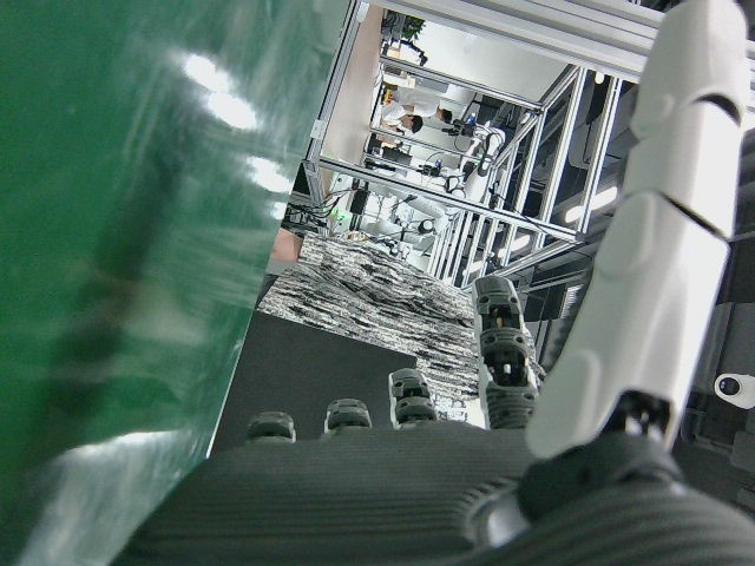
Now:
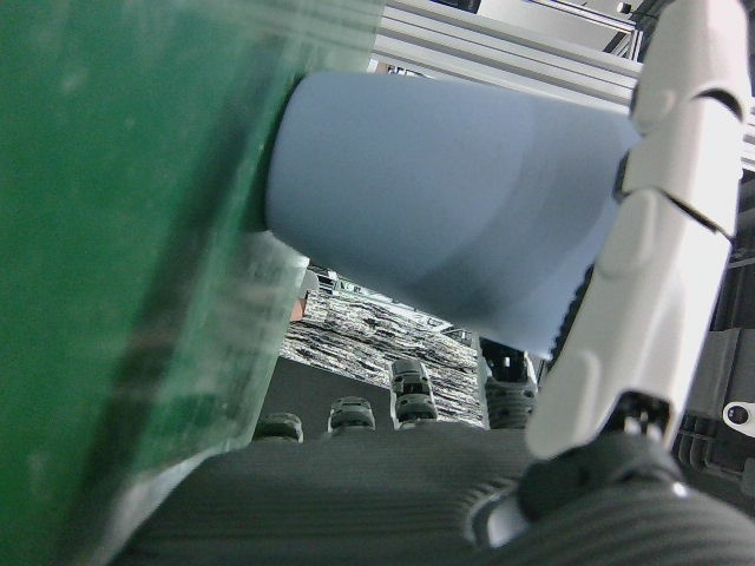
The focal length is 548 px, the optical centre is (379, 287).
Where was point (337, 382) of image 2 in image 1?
[330, 340]
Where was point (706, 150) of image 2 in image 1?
moved
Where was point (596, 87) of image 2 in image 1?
[596, 31]
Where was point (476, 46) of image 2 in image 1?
out of view
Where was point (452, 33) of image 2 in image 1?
out of view
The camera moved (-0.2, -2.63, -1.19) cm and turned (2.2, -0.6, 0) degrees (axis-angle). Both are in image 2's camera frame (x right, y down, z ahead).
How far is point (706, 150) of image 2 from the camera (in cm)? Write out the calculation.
Match in image 1: it moved, so can't triangulate
Depth by eye ~ 8.0 cm
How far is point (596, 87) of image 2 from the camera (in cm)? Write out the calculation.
Match in image 1: (596, 31)
Lens distortion: small
Without the rotation = (596, 31) rotated by (-2.2, 0.6, 0) degrees = (599, 55)
Shift in y = 55 - 87 = -32 px
Pixels from centre = 55 - 287 = -232 px
Depth = (focal length * move down - pixels from centre * move ahead) / shift = (548 * (-2.63) - (-232) * (-1.19)) / (-32) = (-1441.24 - 276.08) / (-32) = -1717.32 / (-32) = 53.7 cm
